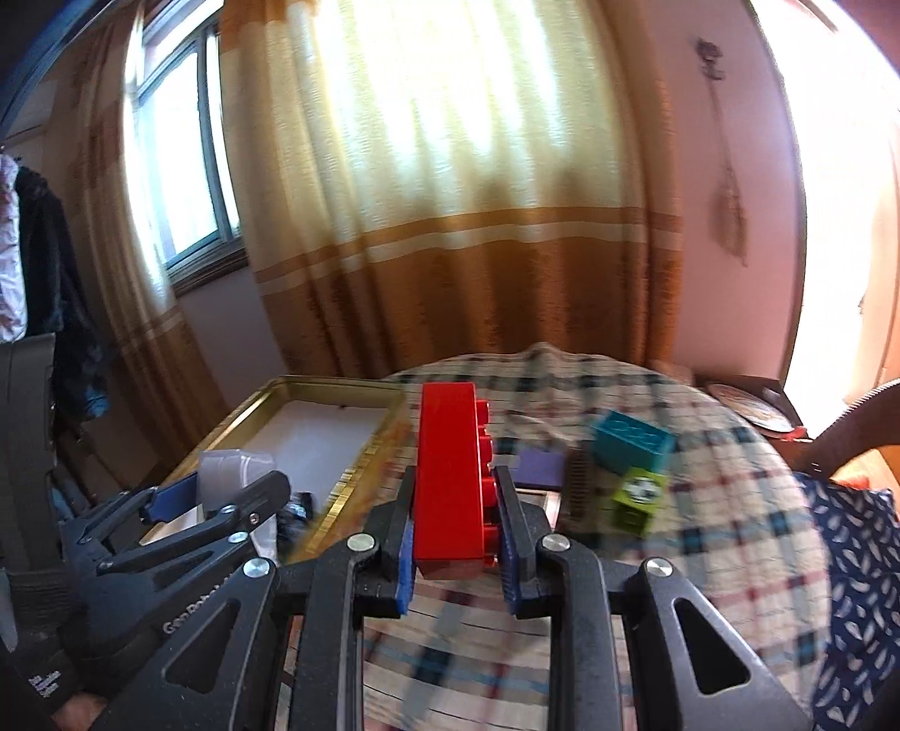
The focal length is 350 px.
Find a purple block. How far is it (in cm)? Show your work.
Location: (541, 470)
Edges: (516, 467), (564, 472)
Apparent size = √((564 − 516)² + (472 − 467)²) = 48 px
Real size ≈ 4.0 cm
Distance = focal length × real size ÷ apparent size = 350 × 4.0 ÷ 48 = 29.2 cm
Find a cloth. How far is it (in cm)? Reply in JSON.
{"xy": [732, 521], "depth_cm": 18.5}
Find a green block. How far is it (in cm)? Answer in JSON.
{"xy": [635, 501], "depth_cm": 20.7}
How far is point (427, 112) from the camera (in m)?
0.50
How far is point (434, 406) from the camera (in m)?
0.12
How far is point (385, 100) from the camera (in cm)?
50.0
